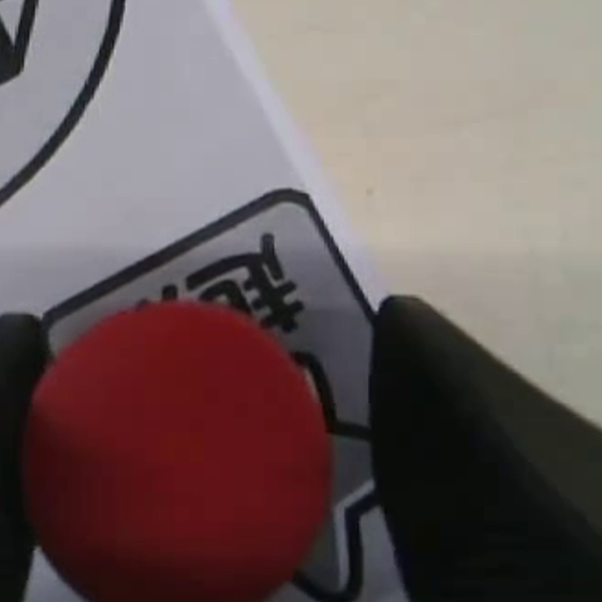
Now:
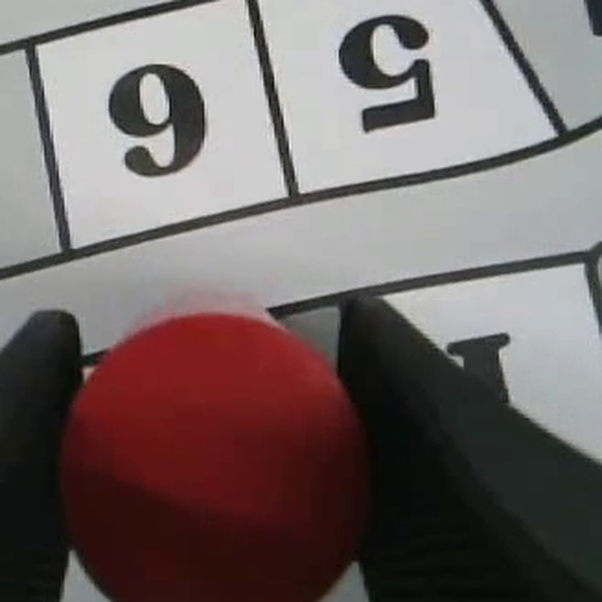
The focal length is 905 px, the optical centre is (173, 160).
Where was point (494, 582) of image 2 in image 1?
on the gripper
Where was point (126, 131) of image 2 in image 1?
out of view
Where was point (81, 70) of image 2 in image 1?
out of view
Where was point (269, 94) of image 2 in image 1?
out of view
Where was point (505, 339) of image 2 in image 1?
out of view
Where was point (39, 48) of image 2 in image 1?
out of view
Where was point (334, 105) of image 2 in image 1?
out of view
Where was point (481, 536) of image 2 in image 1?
on the gripper
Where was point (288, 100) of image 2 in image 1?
out of view
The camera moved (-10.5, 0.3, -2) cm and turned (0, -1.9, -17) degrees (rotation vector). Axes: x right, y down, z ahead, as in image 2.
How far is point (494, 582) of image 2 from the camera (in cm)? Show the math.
In image 1: it moves with the camera, so can't triangulate
Depth by eye ~ 6.4 cm
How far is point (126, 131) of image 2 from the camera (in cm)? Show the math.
In image 1: out of view, so can't triangulate
Depth by eye ~ 18.4 cm
